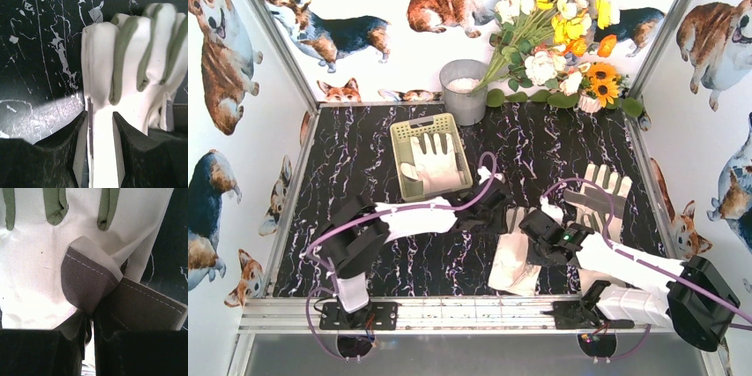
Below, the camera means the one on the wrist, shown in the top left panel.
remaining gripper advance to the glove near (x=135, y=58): 3.4 centimetres
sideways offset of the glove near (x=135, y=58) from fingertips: right: 3.2 centimetres
